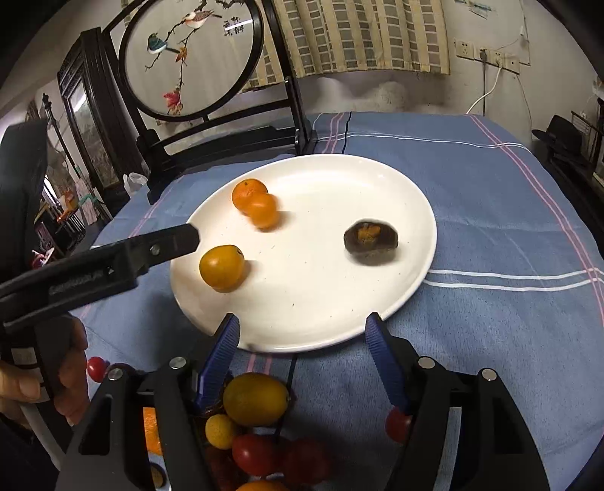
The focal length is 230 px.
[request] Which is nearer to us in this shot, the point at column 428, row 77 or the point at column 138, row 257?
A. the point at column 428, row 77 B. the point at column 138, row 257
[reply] B
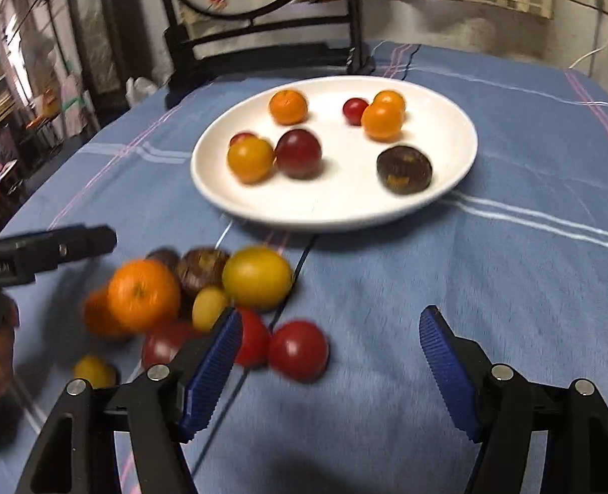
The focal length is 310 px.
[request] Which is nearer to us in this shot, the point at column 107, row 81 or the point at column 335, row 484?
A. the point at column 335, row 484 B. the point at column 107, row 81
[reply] A
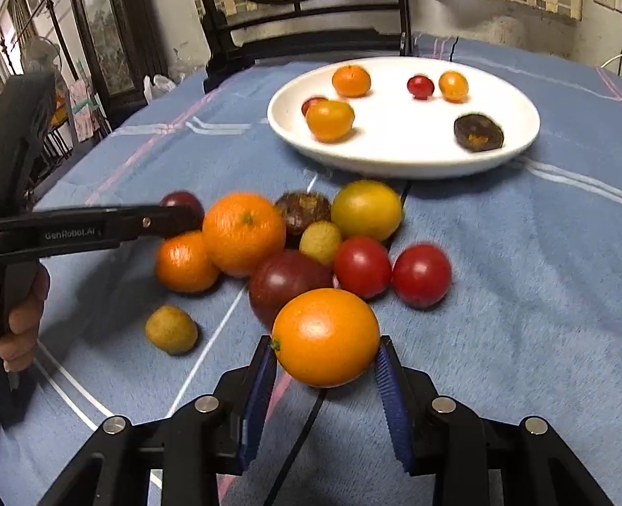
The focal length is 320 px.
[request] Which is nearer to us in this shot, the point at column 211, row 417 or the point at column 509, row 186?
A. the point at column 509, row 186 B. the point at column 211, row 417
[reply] B
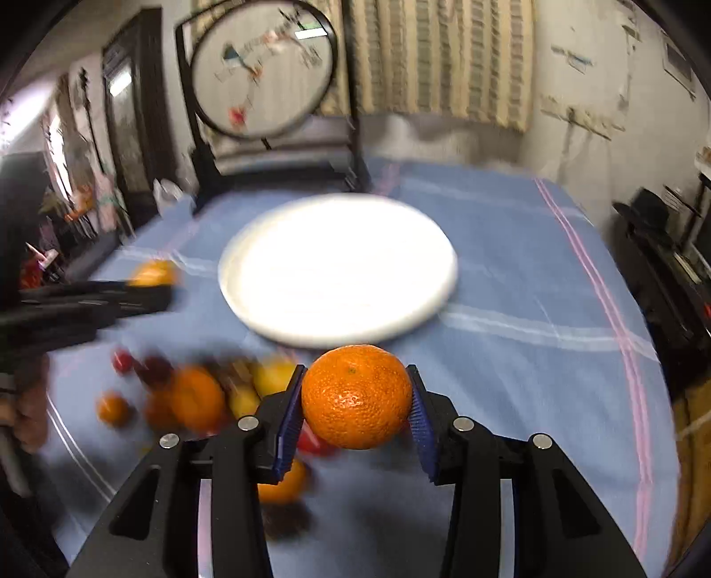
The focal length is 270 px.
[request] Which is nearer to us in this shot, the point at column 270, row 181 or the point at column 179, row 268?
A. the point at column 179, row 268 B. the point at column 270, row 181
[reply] A
